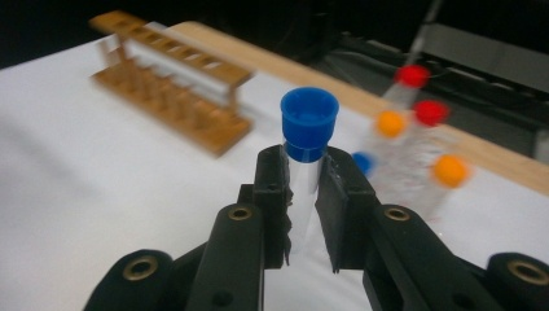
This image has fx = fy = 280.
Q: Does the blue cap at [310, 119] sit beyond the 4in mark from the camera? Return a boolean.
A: false
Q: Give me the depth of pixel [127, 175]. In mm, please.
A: about 300mm
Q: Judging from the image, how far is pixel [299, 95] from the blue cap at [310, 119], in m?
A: about 0.007m
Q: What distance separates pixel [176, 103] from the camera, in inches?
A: about 13.0in
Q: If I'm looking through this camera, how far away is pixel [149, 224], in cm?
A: about 26.1cm
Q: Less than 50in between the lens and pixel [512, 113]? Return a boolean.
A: false
